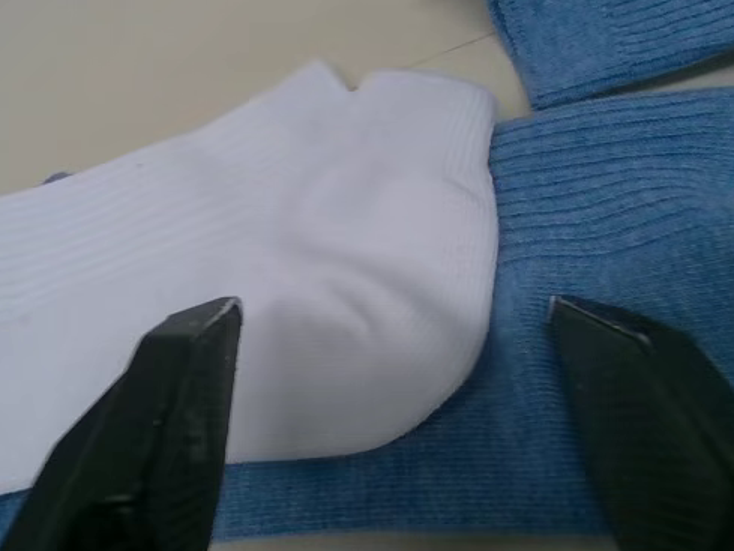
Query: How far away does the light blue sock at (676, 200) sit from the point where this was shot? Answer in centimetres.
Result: 10.5 cm
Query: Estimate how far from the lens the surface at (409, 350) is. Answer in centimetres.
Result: 9.9 cm
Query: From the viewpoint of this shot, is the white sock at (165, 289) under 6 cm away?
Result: no
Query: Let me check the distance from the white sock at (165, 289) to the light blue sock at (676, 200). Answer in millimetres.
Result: 95 mm
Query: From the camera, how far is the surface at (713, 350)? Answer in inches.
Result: 3.4 in
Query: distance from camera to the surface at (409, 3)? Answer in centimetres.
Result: 15.9 cm
